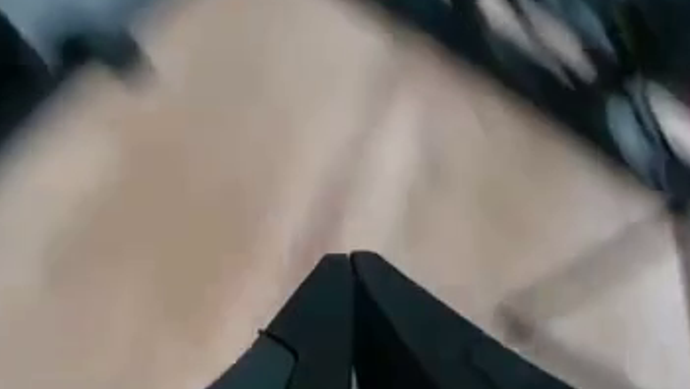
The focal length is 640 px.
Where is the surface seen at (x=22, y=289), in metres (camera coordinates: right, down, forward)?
(-0.155, 0.046, 0.290)

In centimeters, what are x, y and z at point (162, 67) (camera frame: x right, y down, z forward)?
(-12.2, -8.5, 40.8)

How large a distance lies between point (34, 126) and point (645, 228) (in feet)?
1.614

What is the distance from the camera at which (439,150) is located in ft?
1.628

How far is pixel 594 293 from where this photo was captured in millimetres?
487

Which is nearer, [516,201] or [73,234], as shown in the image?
[73,234]

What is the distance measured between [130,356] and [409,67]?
34.2 centimetres

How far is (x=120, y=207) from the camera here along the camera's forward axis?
33.9 centimetres

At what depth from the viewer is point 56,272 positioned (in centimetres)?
30.2

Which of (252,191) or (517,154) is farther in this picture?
(517,154)

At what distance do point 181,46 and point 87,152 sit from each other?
0.387ft

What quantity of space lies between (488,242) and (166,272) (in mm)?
238

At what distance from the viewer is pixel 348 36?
0.524 meters

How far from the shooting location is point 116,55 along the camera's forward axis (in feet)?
1.288

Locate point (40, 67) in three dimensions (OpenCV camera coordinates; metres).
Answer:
(-0.185, -0.077, 0.363)

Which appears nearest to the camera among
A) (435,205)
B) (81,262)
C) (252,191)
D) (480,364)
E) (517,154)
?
(480,364)

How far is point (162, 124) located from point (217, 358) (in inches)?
5.89

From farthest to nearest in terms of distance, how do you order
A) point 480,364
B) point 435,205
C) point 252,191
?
point 435,205, point 252,191, point 480,364

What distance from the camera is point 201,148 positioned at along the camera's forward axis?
38.7cm

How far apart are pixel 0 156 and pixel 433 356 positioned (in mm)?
319

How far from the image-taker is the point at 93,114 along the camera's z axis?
363 mm

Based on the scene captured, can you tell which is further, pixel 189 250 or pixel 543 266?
pixel 543 266

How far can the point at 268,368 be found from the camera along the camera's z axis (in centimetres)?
6.5
